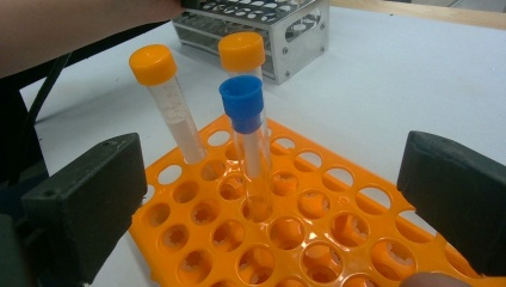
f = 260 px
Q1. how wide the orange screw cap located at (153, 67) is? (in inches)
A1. About 0.8 inches.

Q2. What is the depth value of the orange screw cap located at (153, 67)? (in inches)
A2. About 4.8 inches.

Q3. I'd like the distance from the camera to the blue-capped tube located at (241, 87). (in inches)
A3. About 3.9 inches.

